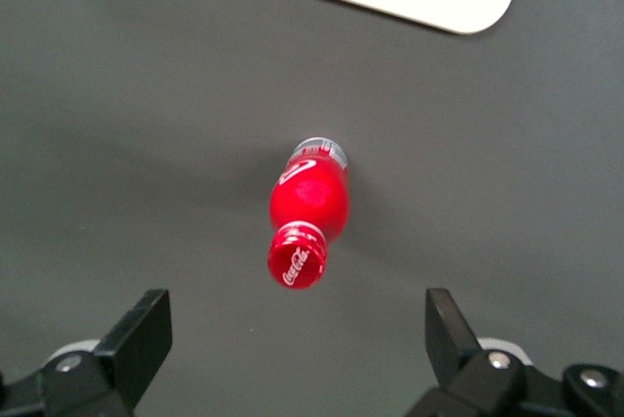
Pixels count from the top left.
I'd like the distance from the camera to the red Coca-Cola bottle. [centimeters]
26.5 cm, roughly.

